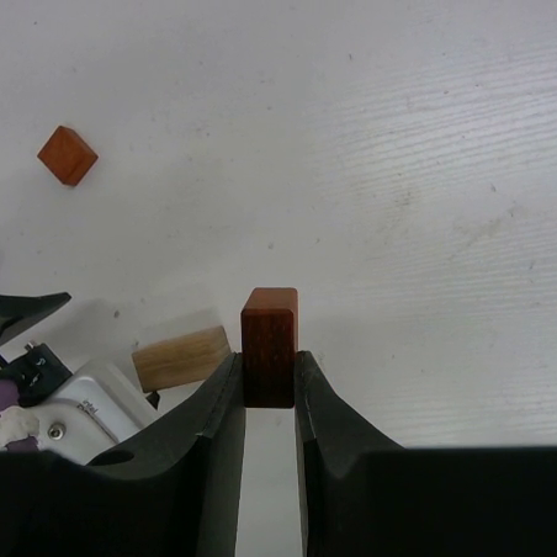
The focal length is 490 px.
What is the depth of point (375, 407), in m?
0.330
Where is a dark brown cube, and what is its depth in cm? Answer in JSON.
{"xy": [68, 157], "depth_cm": 34.0}
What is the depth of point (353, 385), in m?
0.331
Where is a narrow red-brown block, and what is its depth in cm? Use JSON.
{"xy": [270, 308], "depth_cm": 13.5}
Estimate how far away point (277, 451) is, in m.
0.349
